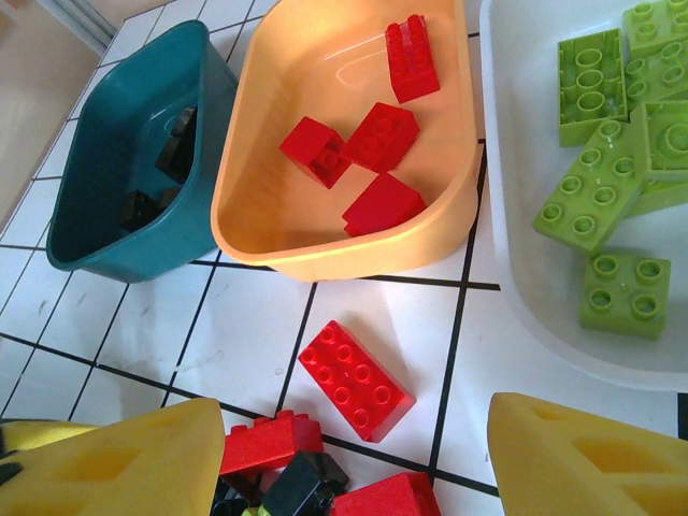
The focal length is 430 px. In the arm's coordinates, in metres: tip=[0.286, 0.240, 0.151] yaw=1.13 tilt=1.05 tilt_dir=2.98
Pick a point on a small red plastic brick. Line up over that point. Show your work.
Small red plastic brick: at (363, 392)
Spot straight below the gripper: (482, 465)
Gap right in the image ≈ -0.050 m
Gap up in the image ≈ 0.036 m
Image right, in the arm's axes = (cos(yaw), sin(yaw)) = (cos(1.13), sin(1.13)) = (0.427, 0.904)
Image up, in the arm's axes = (-sin(yaw), cos(yaw)) = (-0.904, 0.427)
Move = gap right × image right + gap up × image up = -0.050 × (0.427, 0.904) + 0.036 × (-0.904, 0.427) = (-0.054, -0.030) m
Goal = tip + move = (0.286, 0.240) + (-0.054, -0.030) = (0.232, 0.210) m
Distance to move = √((-0.054)² + (-0.030)²) = 0.062 m
Lined up before moving (within 0.02 m)? 0.062 ≥ 0.02, so no
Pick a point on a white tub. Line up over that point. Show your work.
White tub: at (521, 31)
Spot straight below the gripper: (482, 465)
Gap right in the image ≈ 0.072 m
Gap up in the image ≈ 0.235 m
Image right, in the arm's axes = (cos(yaw), sin(yaw)) = (cos(1.13), sin(1.13)) = (0.427, 0.904)
Image up, in the arm's axes = (-sin(yaw), cos(yaw)) = (-0.904, 0.427)
Move = gap right × image right + gap up × image up = 0.072 × (0.427, 0.904) + 0.235 × (-0.904, 0.427) = (-0.182, 0.165) m
Goal = tip + move = (0.286, 0.240) + (-0.182, 0.165) = (0.104, 0.405) m
Distance to move = √((-0.182)² + 0.165²) = 0.246 m
Lined up before moving (within 0.02 m)? 0.246 ≥ 0.02, so no
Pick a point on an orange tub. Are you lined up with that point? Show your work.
Orange tub: at (316, 58)
Spot straight below the gripper: (482, 465)
Gap right in the image ≈ -0.080 m
Gap up in the image ≈ 0.322 m
Image right, in the arm's axes = (cos(yaw), sin(yaw)) = (cos(1.13), sin(1.13)) = (0.427, 0.904)
Image up, in the arm's axes = (-sin(yaw), cos(yaw)) = (-0.904, 0.427)
Move = gap right × image right + gap up × image up = -0.080 × (0.427, 0.904) + 0.322 × (-0.904, 0.427) = (-0.325, 0.065) m
Goal = tip + move = (0.286, 0.240) + (-0.325, 0.065) = (-0.039, 0.305) m
Distance to move = √((-0.325)² + 0.065²) = 0.331 m
Lined up (within 0.02 m)? 0.331 ≥ 0.02, so no
